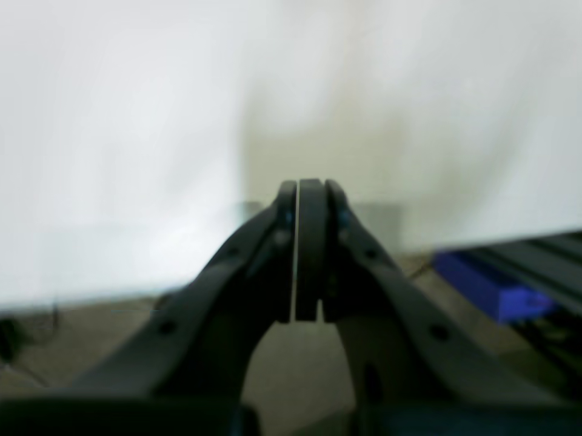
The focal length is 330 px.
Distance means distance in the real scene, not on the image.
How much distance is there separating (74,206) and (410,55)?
0.174 metres

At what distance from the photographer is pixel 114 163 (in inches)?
6.25

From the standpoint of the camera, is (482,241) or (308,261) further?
(482,241)

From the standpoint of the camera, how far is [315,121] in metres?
0.158

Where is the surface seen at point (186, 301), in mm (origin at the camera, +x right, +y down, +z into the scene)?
(-22, 18, 70)

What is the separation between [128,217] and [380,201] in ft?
0.418

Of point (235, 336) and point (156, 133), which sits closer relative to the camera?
point (235, 336)

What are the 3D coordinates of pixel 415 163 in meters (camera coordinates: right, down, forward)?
(0.065, -0.028, 0.169)

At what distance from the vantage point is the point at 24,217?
0.532 ft

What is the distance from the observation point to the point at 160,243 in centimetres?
17.1

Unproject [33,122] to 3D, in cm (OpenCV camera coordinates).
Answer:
(-11.2, -4.2, 15.1)

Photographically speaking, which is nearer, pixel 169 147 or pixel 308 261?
pixel 308 261

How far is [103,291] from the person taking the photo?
176 millimetres

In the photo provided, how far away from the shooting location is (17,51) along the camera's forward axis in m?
0.142

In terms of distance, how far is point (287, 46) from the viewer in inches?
5.86

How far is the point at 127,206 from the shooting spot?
0.540ft

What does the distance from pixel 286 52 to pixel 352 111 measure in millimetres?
40

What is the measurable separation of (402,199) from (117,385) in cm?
15.5

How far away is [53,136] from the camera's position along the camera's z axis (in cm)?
15.3

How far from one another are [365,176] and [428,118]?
0.139ft
